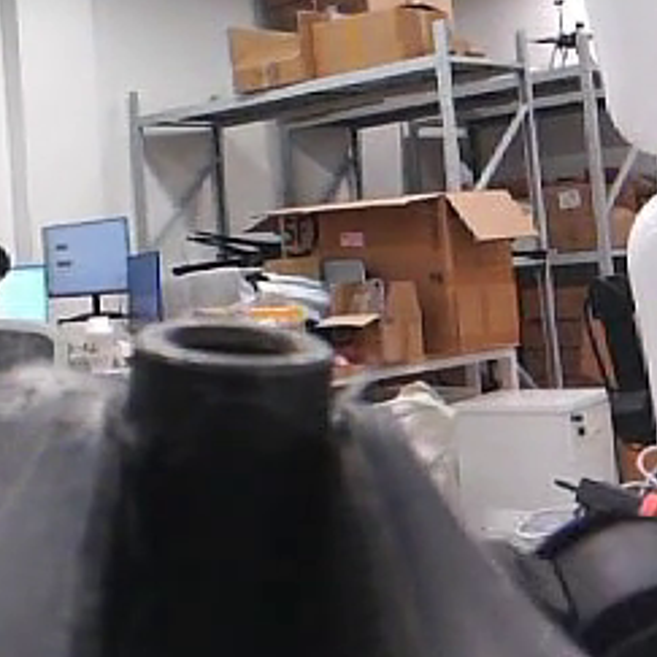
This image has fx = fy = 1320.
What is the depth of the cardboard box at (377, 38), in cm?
460.9
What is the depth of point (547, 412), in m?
3.391
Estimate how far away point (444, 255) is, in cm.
356.4
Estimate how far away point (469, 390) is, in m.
3.768
